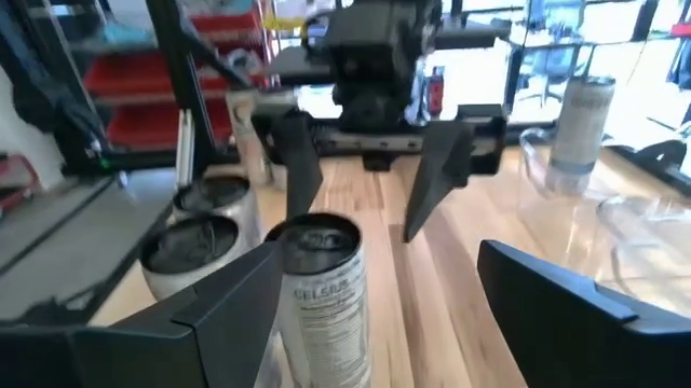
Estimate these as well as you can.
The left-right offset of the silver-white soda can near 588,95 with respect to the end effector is 28 centimeters right.
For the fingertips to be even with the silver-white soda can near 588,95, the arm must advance 35 centimeters.
